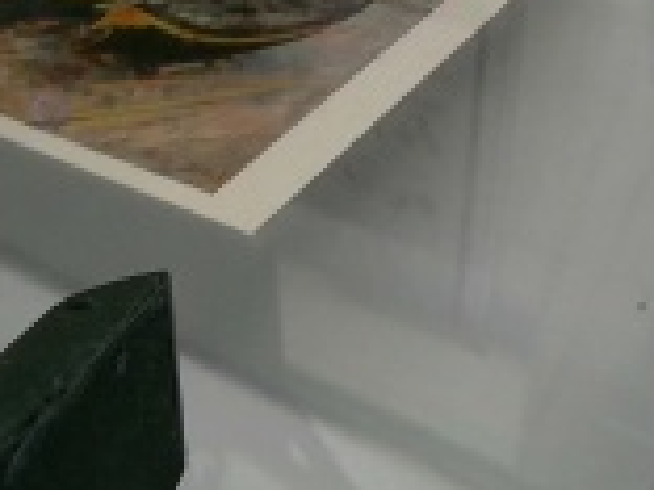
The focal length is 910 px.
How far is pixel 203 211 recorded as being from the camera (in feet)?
0.511

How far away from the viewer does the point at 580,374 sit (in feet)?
0.562

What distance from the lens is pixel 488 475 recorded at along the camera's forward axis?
166mm

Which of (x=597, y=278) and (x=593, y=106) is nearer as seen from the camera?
(x=597, y=278)

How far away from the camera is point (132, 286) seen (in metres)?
0.095

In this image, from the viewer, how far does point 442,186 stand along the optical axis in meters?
0.210

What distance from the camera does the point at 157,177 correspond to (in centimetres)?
16.5

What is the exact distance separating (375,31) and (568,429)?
92mm

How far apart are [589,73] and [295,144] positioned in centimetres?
8.9

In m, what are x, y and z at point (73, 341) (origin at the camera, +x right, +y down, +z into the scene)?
(-0.022, 0.009, 0.084)

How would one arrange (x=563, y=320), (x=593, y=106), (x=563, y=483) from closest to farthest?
(x=563, y=483) < (x=563, y=320) < (x=593, y=106)

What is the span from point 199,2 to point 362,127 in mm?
69

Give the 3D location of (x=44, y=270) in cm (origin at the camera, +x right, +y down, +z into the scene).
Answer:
(-6.8, 0.6, 23.3)

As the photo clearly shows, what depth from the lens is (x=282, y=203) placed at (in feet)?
0.504

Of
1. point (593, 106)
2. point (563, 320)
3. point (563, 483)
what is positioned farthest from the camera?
point (593, 106)

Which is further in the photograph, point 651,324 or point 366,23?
point 366,23

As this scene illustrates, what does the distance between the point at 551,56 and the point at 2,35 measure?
0.423 ft

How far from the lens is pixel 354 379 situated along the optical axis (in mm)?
187

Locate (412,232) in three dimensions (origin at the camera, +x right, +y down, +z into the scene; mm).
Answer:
(20, -3, 205)

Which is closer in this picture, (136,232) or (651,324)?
(651,324)

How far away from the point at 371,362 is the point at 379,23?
2.87 inches

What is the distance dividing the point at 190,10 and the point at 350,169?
51mm

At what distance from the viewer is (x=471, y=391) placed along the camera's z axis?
17.7 centimetres
